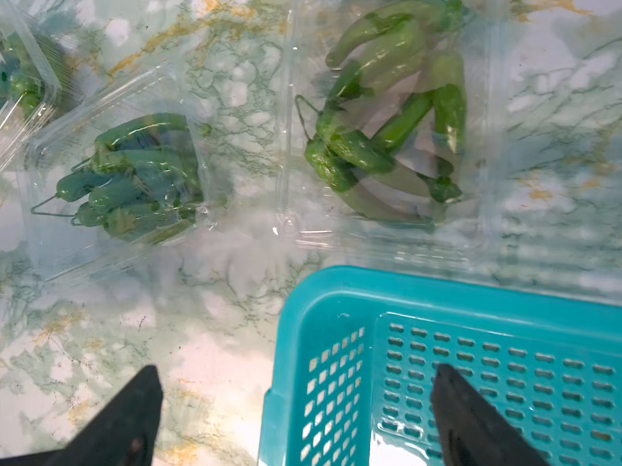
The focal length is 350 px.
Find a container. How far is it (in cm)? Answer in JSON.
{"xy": [145, 192], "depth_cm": 29.6}
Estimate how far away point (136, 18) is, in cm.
34.9
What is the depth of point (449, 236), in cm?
24.1
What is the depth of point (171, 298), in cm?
30.6
